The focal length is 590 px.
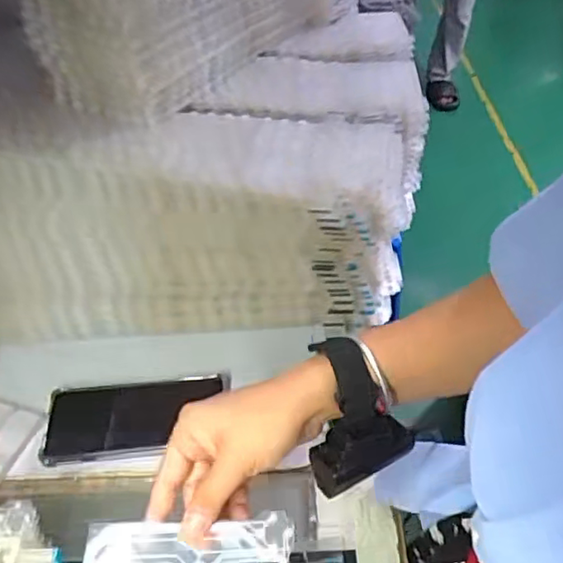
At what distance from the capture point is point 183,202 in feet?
1.834

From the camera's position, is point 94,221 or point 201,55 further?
point 201,55

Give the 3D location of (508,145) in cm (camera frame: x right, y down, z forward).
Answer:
(104.5, -62.5, 262.5)

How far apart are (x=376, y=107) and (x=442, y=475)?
40.7cm

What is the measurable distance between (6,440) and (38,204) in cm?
22.4

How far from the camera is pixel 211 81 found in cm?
68.9

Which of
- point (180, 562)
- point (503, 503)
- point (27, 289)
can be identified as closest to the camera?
point (503, 503)

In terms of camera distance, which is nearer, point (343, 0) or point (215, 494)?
point (215, 494)

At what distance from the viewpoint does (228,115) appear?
0.644 metres

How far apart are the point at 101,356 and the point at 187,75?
1.029 ft

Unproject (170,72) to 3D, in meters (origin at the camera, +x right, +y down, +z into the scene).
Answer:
(-0.113, -0.216, 0.623)

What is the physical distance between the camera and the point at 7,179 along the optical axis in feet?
1.928

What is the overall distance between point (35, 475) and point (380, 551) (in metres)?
0.314

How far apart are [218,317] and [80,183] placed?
18.9cm

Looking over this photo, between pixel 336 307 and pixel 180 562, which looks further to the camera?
pixel 336 307

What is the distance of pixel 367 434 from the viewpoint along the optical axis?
14.99 inches

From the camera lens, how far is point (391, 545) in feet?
1.623

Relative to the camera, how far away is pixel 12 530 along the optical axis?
43.6cm

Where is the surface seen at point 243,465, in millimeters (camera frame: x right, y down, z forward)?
(-23, 114, 369)

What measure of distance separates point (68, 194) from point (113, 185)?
4.8 centimetres

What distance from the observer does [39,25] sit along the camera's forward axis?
602mm

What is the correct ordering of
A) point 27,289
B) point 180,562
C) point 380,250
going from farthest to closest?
point 27,289, point 380,250, point 180,562

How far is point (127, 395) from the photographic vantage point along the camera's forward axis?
59.0cm
